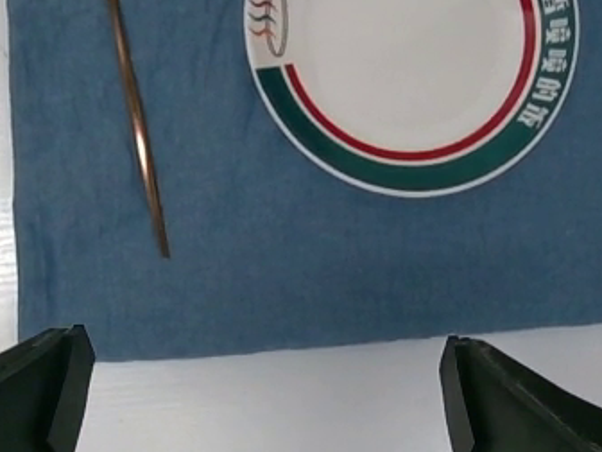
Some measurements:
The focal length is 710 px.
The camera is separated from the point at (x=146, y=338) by 16.3in.
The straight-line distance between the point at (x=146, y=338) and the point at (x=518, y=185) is 9.7in.
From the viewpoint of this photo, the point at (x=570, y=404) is 4.0in away.
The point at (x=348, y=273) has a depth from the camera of 16.9in.
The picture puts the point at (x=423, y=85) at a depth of 17.1in.
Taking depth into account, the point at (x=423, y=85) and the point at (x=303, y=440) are 9.0in apart.
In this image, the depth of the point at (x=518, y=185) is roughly 17.4in.
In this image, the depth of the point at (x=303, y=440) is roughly 16.9in.
